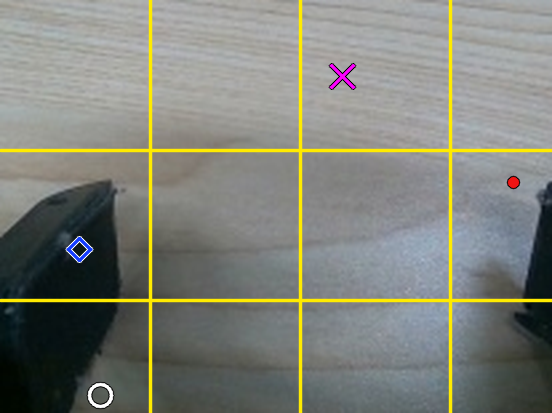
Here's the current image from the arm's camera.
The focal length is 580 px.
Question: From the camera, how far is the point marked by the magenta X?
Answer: 12.9 centimetres.

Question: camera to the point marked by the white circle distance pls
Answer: 9.8 centimetres.

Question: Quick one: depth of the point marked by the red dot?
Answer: 11.7 centimetres.

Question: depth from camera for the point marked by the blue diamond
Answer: 7.7 centimetres.

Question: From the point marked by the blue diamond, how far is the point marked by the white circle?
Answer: 3.4 centimetres.

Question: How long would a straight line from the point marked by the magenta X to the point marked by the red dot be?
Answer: 4.3 centimetres.

